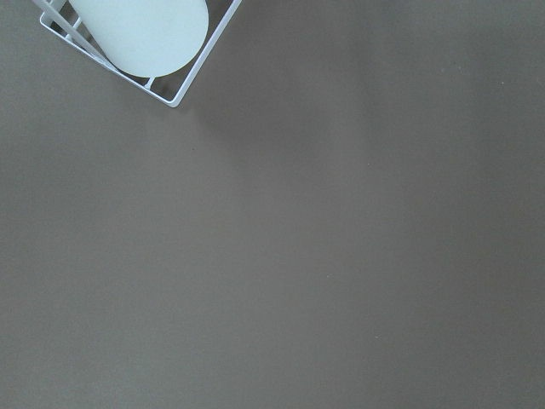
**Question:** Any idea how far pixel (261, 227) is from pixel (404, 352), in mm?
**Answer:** 169mm

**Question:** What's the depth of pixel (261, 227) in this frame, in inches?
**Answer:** 13.8in

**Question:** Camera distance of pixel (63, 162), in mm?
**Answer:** 350mm

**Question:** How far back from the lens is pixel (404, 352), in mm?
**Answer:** 352mm

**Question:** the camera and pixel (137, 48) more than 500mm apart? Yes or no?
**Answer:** No

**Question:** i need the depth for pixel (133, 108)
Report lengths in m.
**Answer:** 0.352m

